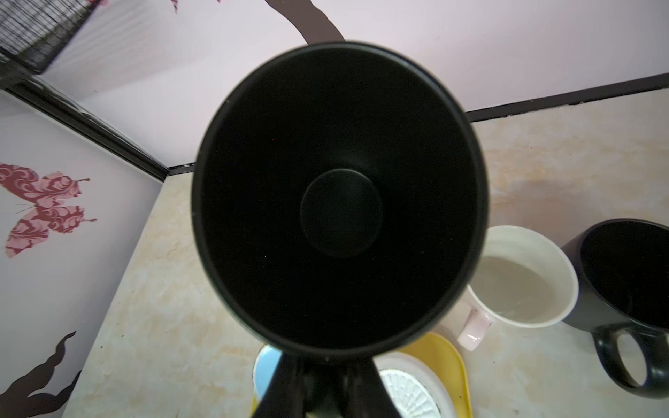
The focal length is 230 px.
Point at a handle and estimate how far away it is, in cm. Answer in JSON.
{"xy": [477, 324], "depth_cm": 21.2}
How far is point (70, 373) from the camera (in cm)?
51.1
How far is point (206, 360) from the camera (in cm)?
38.9
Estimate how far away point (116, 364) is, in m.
0.452
